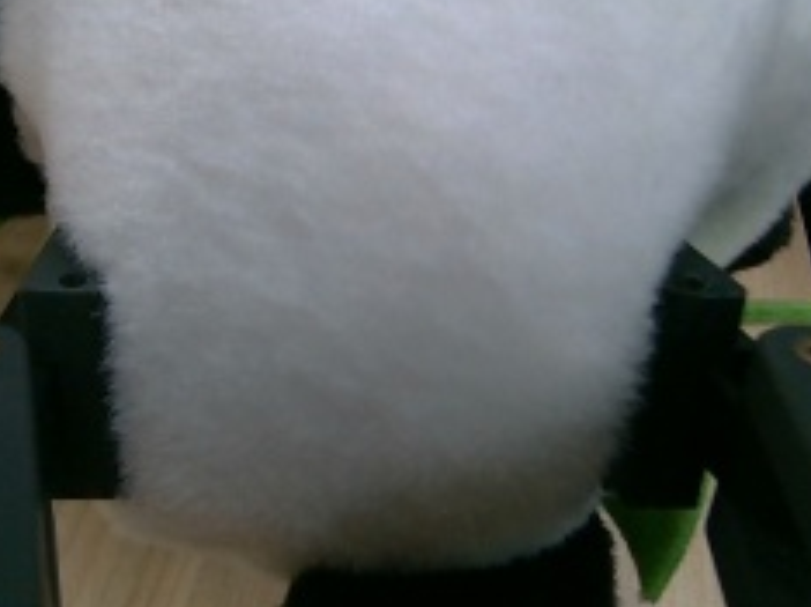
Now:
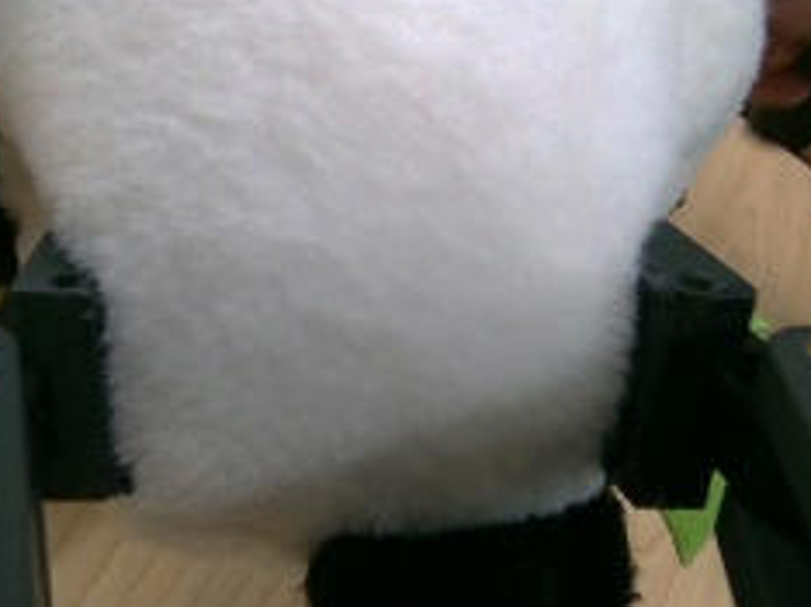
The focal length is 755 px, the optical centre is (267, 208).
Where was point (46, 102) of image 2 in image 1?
moved
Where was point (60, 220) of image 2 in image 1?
moved
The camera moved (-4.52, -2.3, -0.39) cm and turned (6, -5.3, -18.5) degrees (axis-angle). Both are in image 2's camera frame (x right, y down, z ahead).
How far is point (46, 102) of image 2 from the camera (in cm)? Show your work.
Same point in image 1: it moved, so can't triangulate
Estimated depth: about 7.9 cm
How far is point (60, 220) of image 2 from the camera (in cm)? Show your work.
Same point in image 1: it moved, so can't triangulate
Estimated depth: about 7.9 cm
